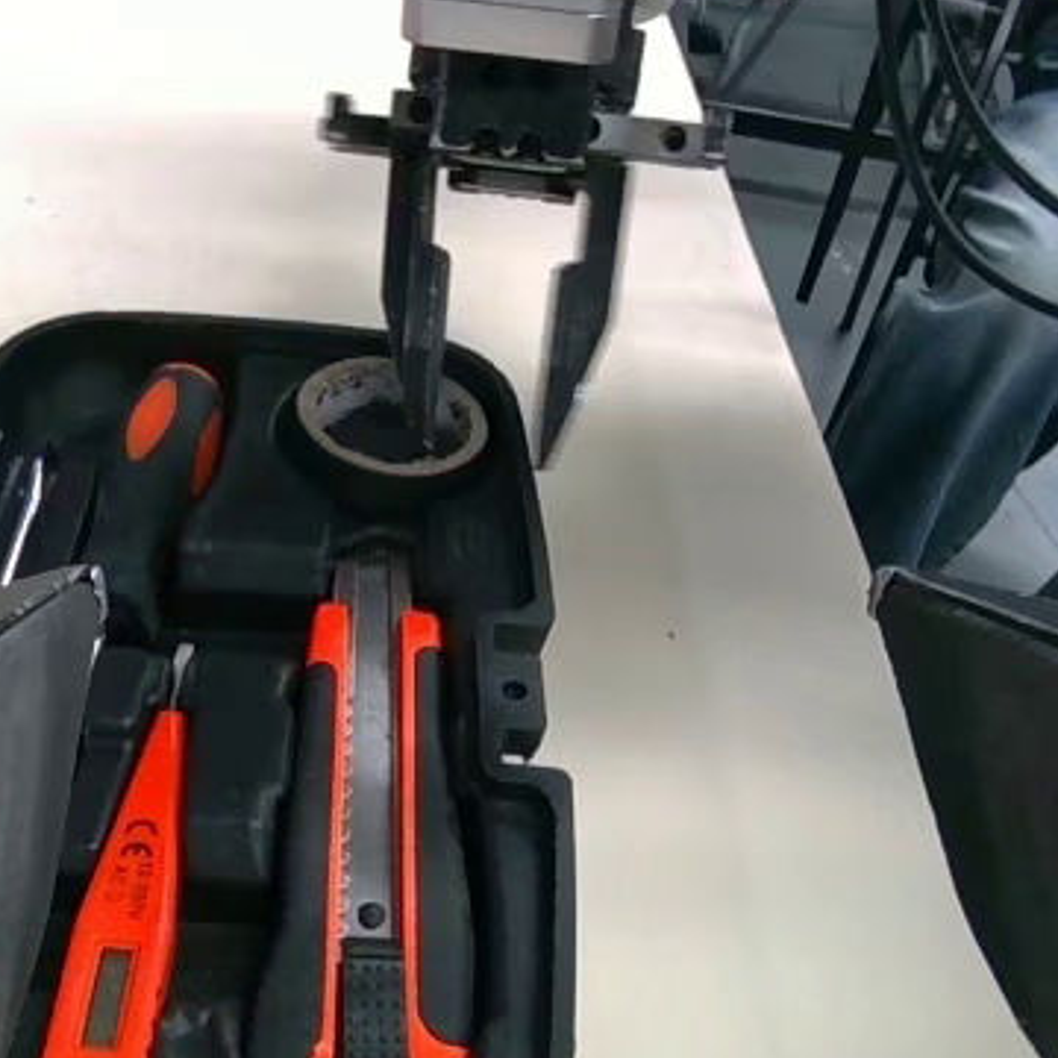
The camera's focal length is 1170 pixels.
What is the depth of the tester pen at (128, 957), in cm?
19.9
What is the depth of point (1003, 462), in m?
0.860
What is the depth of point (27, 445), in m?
0.291
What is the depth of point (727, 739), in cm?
26.0
